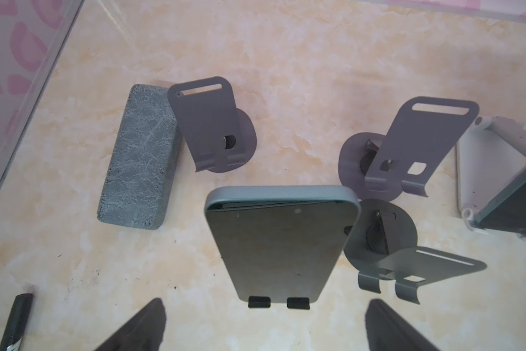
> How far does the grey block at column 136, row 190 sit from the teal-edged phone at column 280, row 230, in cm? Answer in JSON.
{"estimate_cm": 20.2}
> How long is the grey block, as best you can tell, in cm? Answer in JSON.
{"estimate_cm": 15.8}
